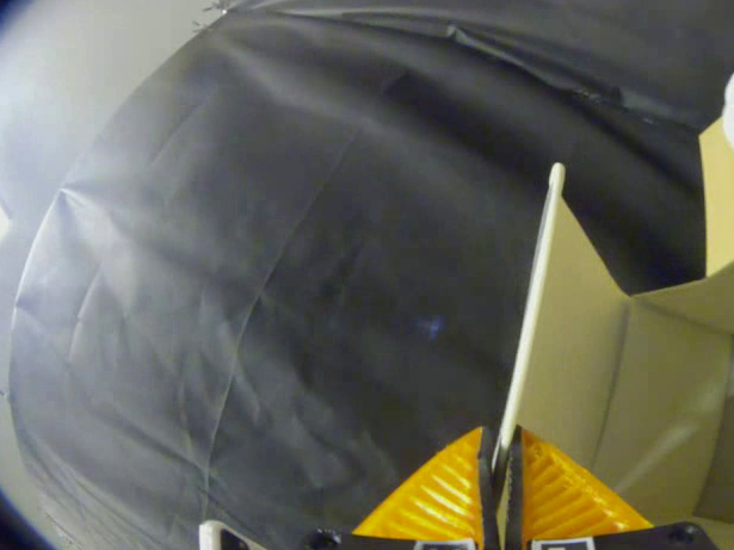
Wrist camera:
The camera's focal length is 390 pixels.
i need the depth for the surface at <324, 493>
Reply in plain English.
The distance from the camera to the surface at <324, 493> comes out to 47.3 centimeters.
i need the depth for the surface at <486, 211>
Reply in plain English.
The distance from the camera to the surface at <486, 211> comes out to 58.6 centimeters.
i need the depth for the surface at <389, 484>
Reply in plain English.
The distance from the camera to the surface at <389, 484> comes out to 46.8 centimeters.
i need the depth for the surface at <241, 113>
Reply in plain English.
The distance from the camera to the surface at <241, 113> comes out to 67.5 centimeters.
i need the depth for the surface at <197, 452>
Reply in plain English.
The distance from the camera to the surface at <197, 452> comes out to 50.5 centimeters.
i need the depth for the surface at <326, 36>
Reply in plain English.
The distance from the camera to the surface at <326, 36> comes out to 72.6 centimeters.
